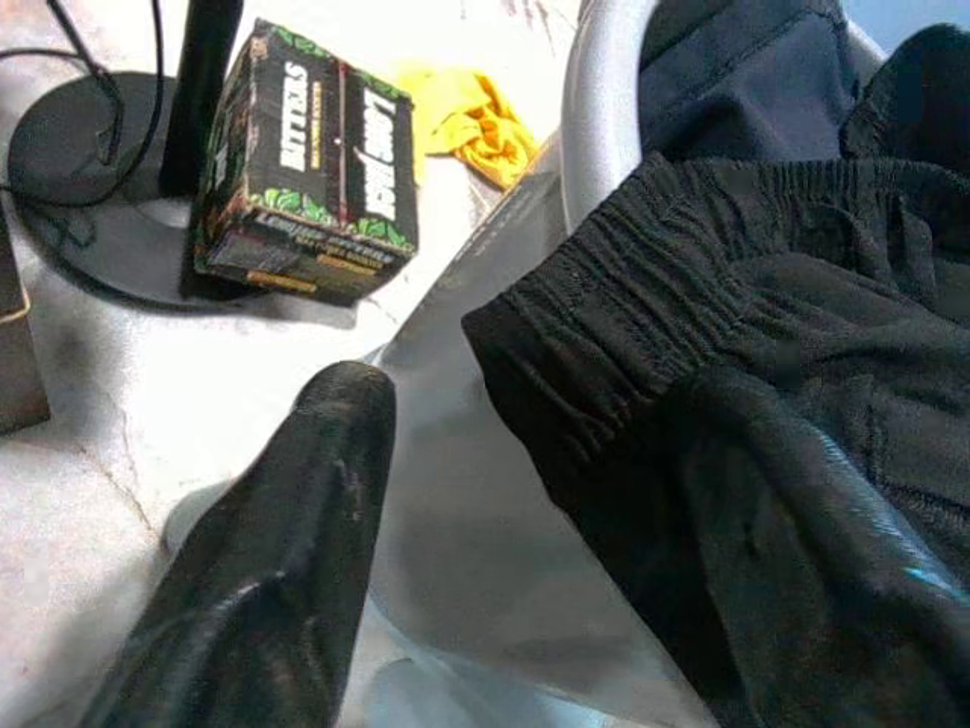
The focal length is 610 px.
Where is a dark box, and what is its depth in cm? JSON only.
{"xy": [308, 208], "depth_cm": 61.9}
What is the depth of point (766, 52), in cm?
22.3
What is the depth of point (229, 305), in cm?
70.6
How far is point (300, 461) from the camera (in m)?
0.068
